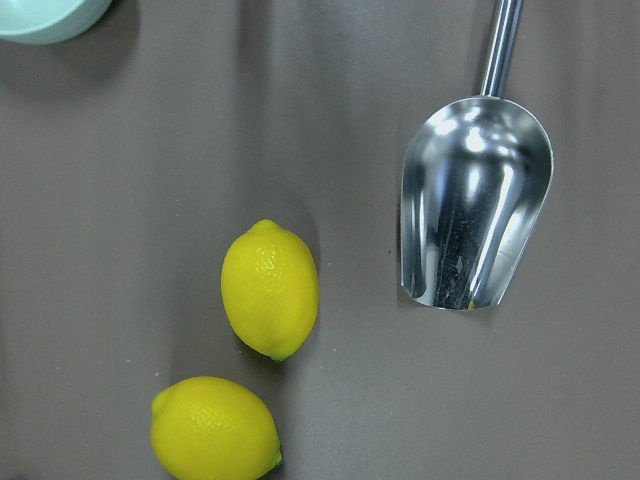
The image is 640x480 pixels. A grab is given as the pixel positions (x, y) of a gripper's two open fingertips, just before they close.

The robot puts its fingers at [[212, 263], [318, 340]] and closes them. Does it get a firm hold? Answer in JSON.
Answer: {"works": true}

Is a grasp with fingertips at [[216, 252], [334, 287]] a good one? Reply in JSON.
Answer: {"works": true}

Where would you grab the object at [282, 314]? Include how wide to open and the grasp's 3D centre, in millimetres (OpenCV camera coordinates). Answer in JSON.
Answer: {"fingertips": [[216, 256], [327, 323]], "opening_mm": 88, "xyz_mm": [-34, 35, 313]}

